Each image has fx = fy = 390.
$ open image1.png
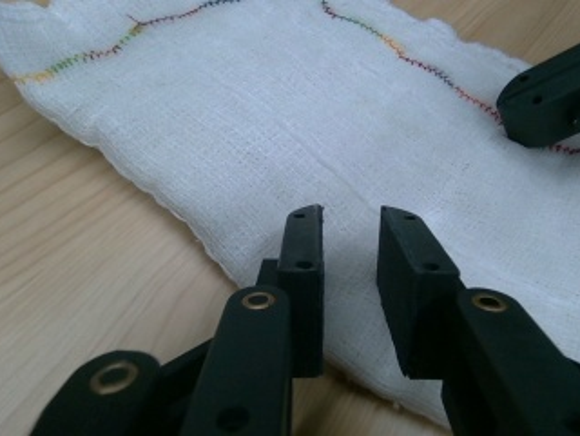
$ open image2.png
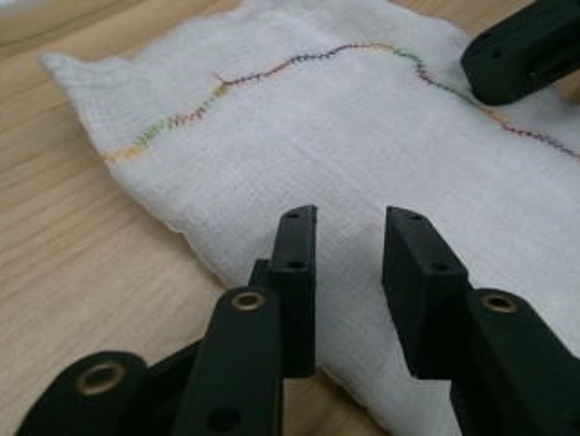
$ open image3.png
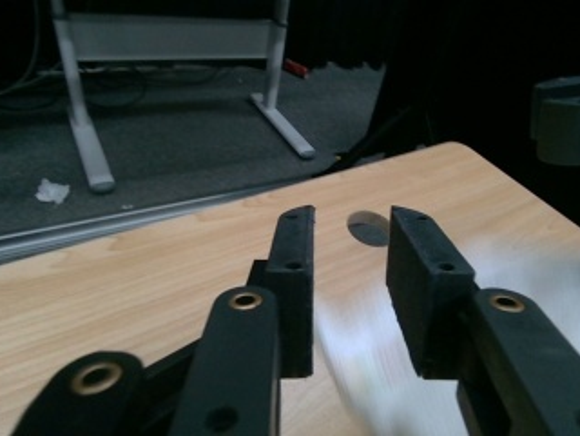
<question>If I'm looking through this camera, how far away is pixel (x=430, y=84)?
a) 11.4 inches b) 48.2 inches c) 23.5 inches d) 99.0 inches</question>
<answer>b) 48.2 inches</answer>
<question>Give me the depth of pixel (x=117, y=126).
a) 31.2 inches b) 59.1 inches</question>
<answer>b) 59.1 inches</answer>
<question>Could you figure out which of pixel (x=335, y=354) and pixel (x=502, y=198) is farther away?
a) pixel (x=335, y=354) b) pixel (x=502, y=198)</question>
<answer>b) pixel (x=502, y=198)</answer>
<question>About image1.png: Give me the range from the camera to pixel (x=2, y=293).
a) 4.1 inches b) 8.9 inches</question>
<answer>a) 4.1 inches</answer>
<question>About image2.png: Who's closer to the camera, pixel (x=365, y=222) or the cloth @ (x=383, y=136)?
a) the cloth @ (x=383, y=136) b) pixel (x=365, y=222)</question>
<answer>b) pixel (x=365, y=222)</answer>
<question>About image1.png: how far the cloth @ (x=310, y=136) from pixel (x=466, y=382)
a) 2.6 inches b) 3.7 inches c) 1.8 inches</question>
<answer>b) 3.7 inches</answer>
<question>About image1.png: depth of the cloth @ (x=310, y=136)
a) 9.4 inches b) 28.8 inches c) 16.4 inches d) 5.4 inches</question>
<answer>d) 5.4 inches</answer>
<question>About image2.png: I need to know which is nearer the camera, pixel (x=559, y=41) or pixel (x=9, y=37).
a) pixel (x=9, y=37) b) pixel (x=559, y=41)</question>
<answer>b) pixel (x=559, y=41)</answer>
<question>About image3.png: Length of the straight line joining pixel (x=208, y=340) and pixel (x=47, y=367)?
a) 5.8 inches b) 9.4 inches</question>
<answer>b) 9.4 inches</answer>
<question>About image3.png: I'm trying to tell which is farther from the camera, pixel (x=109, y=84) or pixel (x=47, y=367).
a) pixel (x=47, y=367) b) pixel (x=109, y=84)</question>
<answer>b) pixel (x=109, y=84)</answer>
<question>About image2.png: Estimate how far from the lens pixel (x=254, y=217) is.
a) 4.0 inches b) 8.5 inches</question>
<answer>a) 4.0 inches</answer>
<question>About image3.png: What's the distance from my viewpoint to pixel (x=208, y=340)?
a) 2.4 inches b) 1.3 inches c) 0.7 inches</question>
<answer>a) 2.4 inches</answer>
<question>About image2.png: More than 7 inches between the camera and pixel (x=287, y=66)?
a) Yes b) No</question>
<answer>b) No</answer>
